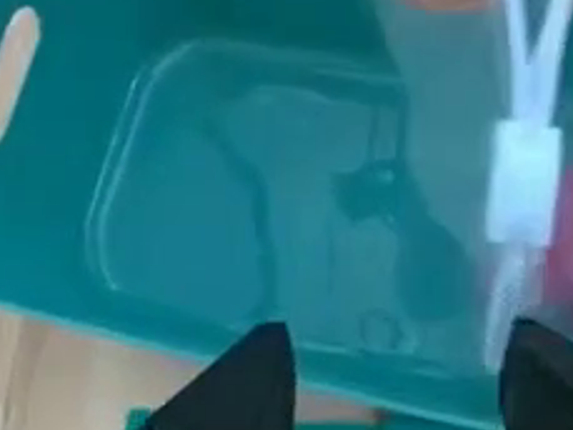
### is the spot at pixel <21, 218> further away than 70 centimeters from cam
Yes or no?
no

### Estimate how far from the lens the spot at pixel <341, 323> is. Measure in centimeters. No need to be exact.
I'd say 37 centimeters.

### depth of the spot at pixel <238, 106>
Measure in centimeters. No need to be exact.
41 centimeters from the camera.

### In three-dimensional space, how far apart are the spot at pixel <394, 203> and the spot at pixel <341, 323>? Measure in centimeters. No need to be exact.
It comes to 6 centimeters.

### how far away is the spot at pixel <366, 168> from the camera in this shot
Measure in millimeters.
About 392 millimeters from the camera.

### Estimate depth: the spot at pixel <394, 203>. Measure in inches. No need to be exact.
Somewhere near 15 inches.

